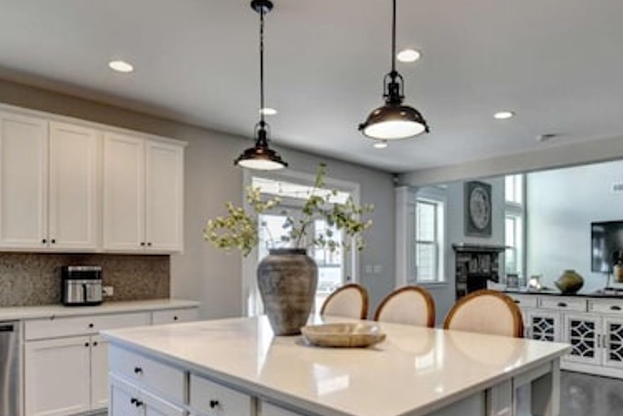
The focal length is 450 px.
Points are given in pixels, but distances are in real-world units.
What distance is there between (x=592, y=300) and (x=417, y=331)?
3.59 metres

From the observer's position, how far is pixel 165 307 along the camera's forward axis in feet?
12.8

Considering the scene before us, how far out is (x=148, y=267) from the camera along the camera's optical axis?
440 cm

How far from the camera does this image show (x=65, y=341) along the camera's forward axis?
11.2ft

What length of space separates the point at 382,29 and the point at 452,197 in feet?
18.7

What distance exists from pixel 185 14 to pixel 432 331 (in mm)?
2162

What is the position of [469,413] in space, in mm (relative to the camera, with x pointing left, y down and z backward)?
(-494, 640, -1305)

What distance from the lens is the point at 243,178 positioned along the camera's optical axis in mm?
5014

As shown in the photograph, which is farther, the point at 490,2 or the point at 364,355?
the point at 490,2

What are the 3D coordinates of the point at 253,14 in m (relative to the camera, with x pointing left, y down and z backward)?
(0.29, -1.03, -2.61)

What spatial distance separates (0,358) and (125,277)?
122cm

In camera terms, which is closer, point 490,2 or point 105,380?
point 490,2

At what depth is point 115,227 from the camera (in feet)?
12.9

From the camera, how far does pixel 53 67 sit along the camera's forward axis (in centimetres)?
346

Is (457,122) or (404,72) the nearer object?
(404,72)

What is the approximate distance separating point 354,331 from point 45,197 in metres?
2.81

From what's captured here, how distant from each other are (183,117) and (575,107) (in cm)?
351

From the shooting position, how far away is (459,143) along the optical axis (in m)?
4.95

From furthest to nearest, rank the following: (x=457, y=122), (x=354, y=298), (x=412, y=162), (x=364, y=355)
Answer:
1. (x=412, y=162)
2. (x=457, y=122)
3. (x=354, y=298)
4. (x=364, y=355)

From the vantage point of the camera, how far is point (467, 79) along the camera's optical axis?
10.7 ft

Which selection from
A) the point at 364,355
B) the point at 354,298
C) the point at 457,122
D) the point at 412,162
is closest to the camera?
the point at 364,355

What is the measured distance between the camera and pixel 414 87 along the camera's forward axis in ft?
11.4

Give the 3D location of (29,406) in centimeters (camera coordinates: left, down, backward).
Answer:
(193, 139, -324)
